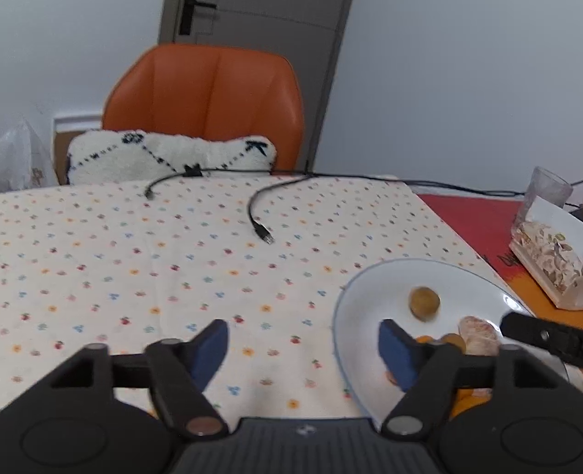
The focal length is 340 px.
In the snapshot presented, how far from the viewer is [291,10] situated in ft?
4.551

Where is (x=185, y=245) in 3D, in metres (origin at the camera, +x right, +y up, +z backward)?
(-0.103, -0.008, -0.324)

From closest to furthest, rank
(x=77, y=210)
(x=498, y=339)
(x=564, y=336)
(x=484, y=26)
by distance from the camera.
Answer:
(x=564, y=336)
(x=498, y=339)
(x=77, y=210)
(x=484, y=26)

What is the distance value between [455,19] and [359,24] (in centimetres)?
62.1

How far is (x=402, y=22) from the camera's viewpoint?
3.721 ft

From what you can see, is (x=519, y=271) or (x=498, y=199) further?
(x=498, y=199)

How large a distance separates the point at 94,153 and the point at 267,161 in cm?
38.5

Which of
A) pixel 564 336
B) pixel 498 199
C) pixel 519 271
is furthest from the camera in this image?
pixel 498 199

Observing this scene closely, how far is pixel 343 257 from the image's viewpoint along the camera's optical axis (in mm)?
351

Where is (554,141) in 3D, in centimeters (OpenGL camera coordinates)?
(67.7, 25.5, -66.8)

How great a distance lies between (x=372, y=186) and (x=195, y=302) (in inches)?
14.05

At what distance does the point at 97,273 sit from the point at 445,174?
1.075m

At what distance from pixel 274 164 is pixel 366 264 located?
1.457 feet

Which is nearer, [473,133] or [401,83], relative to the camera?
[473,133]

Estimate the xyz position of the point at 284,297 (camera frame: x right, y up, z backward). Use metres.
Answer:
(-0.006, -0.052, -0.288)

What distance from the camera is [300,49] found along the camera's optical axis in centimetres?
152.6

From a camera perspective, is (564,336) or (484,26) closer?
(564,336)

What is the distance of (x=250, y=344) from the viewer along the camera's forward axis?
0.788ft

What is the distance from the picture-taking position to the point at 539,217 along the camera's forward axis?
0.414 m

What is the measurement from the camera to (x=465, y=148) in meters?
0.964

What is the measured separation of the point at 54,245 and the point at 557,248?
1.972 feet

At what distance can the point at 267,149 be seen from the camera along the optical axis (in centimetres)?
71.5

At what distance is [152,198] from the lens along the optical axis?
15.27 inches
